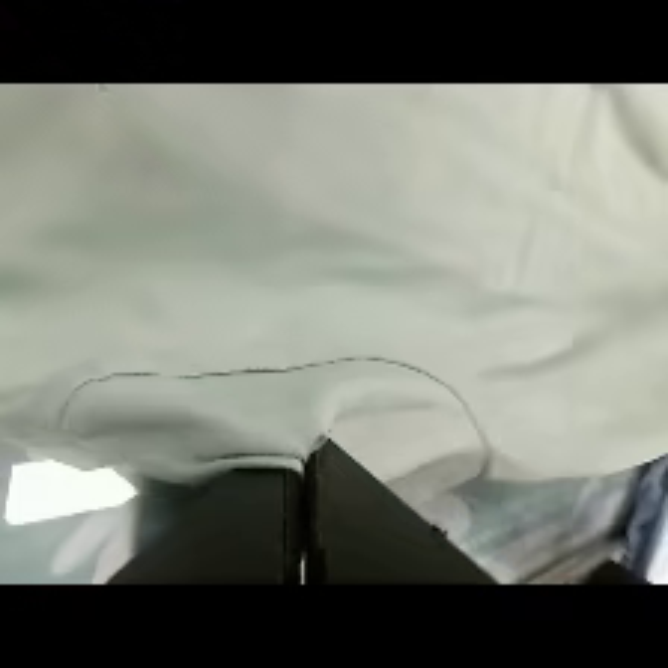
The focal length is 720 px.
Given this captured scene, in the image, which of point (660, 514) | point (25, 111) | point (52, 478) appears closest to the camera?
point (25, 111)

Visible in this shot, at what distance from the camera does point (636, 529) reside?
741mm

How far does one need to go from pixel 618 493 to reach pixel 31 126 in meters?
0.656

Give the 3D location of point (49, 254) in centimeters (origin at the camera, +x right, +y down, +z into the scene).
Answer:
(-7.4, -2.6, 20.3)

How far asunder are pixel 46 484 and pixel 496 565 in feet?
1.308

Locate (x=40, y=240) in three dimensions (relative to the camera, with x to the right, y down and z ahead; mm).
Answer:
(-76, -29, 200)

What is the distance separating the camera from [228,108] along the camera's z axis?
8.72 inches

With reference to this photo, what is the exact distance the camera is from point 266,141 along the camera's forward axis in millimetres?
236

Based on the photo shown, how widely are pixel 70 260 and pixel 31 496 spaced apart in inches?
3.04

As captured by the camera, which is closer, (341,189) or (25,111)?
(25,111)

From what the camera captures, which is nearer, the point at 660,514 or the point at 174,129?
the point at 174,129

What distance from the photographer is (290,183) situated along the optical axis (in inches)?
9.78

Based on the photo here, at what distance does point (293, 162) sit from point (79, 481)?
0.424 ft

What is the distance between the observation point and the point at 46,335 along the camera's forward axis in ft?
0.684

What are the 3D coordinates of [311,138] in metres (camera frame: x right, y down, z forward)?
(0.000, -0.072, 0.249)

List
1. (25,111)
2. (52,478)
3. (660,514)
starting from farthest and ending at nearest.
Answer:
(660,514)
(52,478)
(25,111)

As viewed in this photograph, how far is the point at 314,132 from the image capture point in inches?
9.79

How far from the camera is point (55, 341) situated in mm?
210

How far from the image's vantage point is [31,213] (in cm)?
19.5

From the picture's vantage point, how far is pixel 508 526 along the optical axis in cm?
53.0

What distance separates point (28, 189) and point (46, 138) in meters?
0.014

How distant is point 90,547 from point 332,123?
0.171m
